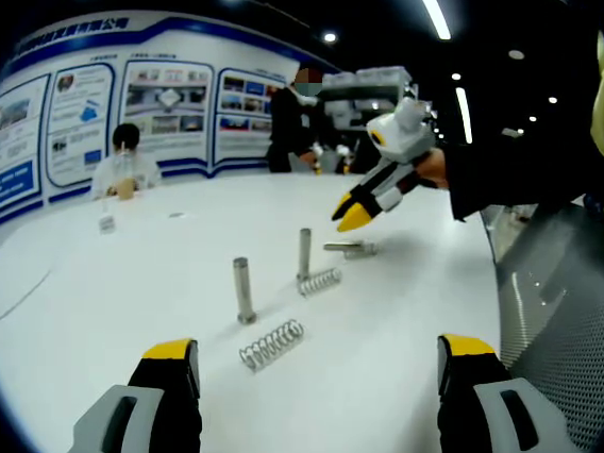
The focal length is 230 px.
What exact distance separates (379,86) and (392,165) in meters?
2.39

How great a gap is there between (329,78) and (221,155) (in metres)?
1.65

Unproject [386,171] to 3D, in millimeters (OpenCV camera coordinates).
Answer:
(123, -82, 308)

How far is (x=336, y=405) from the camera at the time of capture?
0.11 m

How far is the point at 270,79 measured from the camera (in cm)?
227.5

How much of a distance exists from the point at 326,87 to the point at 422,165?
2765 millimetres

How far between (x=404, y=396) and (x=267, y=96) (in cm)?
282.7

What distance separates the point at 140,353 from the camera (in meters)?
0.12

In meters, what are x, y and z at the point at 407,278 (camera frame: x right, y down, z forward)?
(0.134, 0.065, 0.258)

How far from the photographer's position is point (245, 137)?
232.5 cm

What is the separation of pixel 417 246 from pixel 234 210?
40.8 centimetres

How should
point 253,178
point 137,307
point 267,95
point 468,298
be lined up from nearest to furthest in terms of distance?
1. point 137,307
2. point 468,298
3. point 253,178
4. point 267,95

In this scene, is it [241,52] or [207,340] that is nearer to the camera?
[207,340]

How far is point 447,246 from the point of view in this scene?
0.36 meters

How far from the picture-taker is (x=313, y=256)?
0.31 meters

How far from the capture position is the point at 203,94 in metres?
1.81

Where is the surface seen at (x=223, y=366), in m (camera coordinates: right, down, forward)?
(-0.057, 0.098, 0.132)

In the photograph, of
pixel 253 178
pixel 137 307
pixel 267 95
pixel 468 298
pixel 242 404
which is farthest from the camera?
pixel 267 95

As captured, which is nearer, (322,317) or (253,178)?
(322,317)

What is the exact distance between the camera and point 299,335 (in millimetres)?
168

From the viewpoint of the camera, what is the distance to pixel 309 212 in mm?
530

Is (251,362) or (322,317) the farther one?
(322,317)

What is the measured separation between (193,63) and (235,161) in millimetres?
1211
